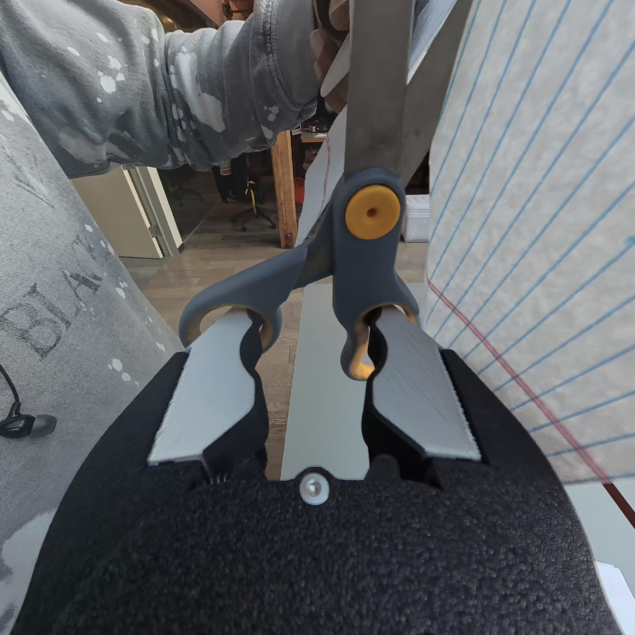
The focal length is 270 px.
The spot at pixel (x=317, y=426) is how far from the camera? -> 575 mm
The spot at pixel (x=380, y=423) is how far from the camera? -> 70 mm
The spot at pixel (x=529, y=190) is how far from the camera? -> 68 mm
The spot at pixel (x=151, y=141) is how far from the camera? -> 303 mm
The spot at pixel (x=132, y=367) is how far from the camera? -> 220 mm
